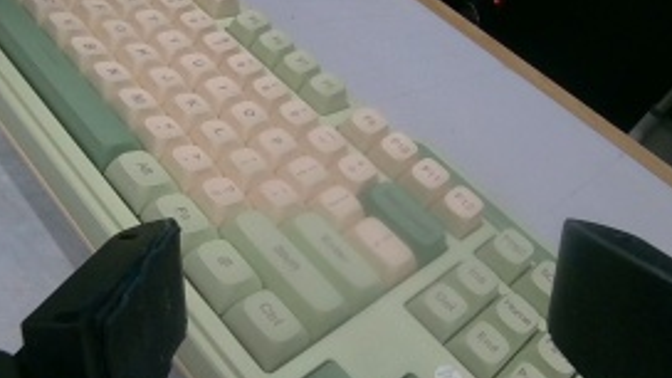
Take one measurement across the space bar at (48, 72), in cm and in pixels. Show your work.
Actual span ≈ 1.8 cm
Endpoints: (32, 86), (66, 58)
Apparent span = √((66 - 32)² + (86 - 58)²) = 44 px
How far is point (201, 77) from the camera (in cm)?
23.5
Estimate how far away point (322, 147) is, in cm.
22.2
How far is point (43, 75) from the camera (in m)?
0.20
